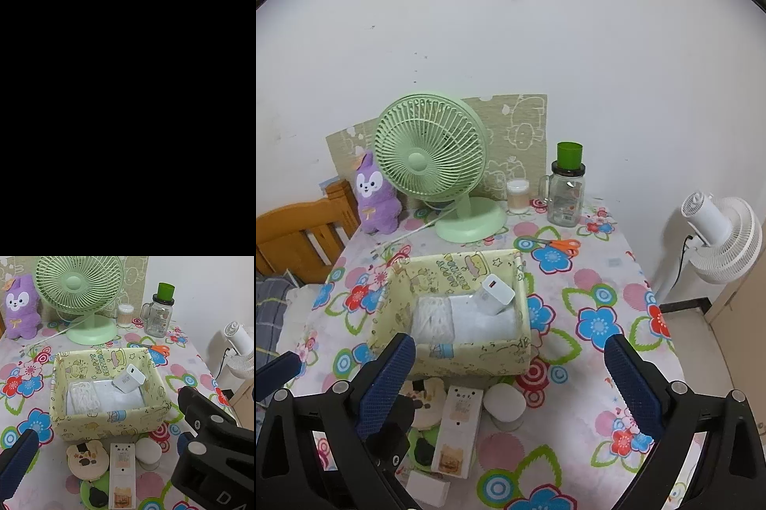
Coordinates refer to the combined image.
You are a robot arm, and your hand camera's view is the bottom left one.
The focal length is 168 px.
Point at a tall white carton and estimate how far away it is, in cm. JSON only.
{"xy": [122, 475], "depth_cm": 24.6}
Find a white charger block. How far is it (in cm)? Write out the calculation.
Position in the image: (128, 379)
Edges: (121, 372), (136, 388)
Size in pixels = sqrt((136 - 121)**2 + (388 - 372)**2) = 22 px
True size ~ 4.6 cm
Distance = focal length * true size / size in pixels = 168 * 4.6 / 22 = 35.1 cm
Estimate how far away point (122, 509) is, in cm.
22.9
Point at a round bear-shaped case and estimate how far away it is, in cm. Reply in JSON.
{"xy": [87, 461], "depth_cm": 27.4}
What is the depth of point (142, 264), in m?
0.470
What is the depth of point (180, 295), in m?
0.574
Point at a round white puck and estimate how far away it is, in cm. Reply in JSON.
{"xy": [148, 454], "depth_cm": 28.5}
